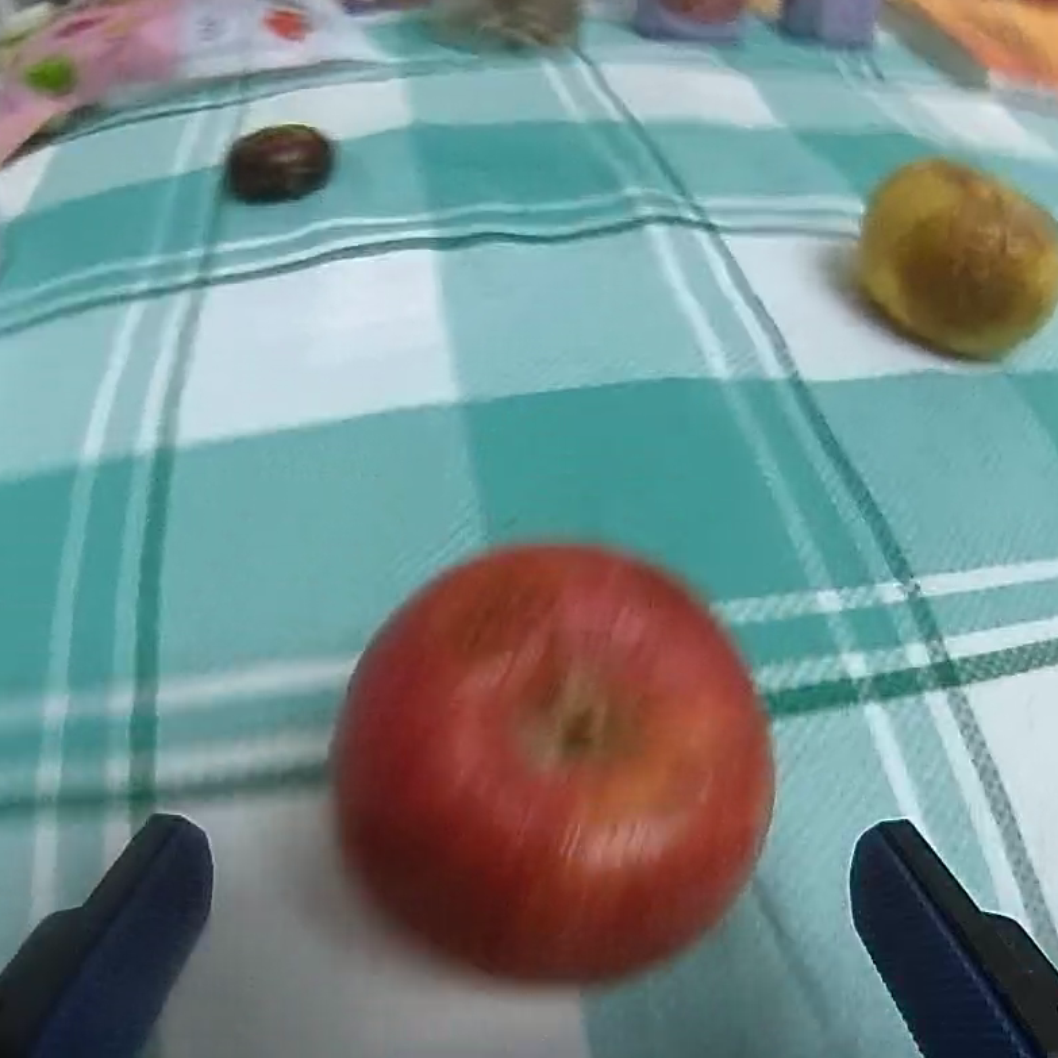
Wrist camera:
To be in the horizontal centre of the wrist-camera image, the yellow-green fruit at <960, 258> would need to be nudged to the left.
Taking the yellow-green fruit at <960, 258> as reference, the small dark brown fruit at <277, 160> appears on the left side in the photo.
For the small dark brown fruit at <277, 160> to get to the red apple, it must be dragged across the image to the right.
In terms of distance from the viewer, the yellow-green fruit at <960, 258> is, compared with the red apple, farther.
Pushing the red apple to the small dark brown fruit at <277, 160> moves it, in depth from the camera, farther
